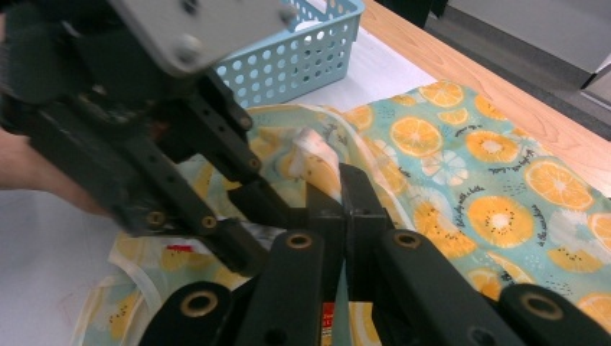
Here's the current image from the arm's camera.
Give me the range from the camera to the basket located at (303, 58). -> The depth is 0.312 metres.
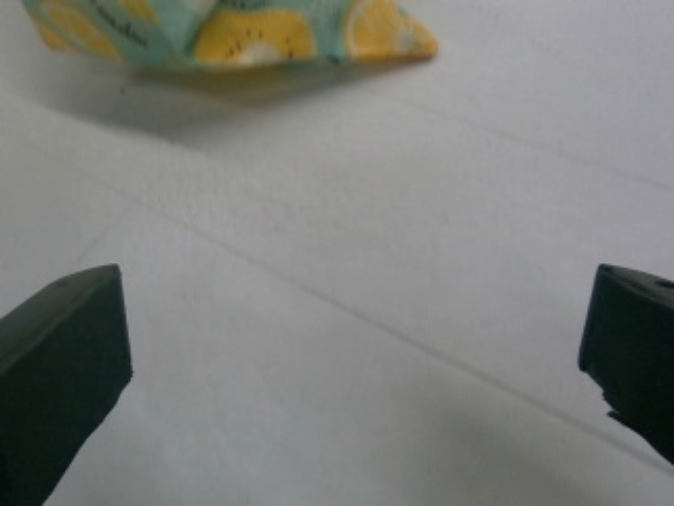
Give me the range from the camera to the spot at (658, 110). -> The depth is 0.182 metres.
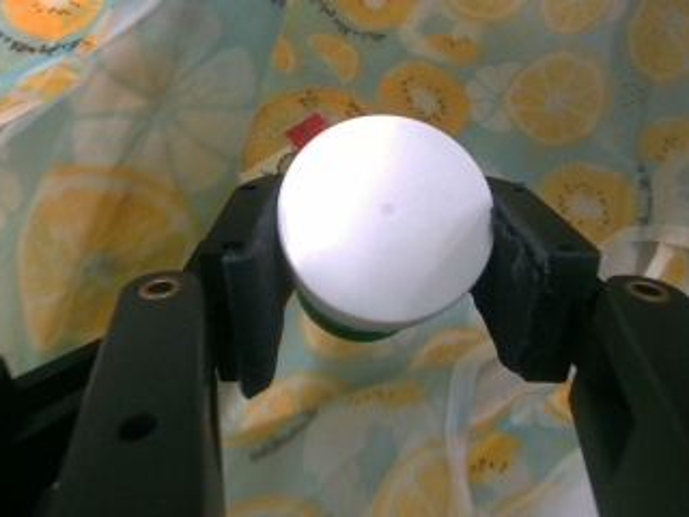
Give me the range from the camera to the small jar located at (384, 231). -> The depth is 0.085 metres.
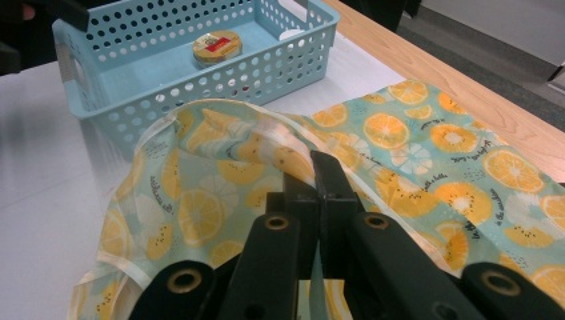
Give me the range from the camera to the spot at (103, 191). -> The depth is 0.301 metres.
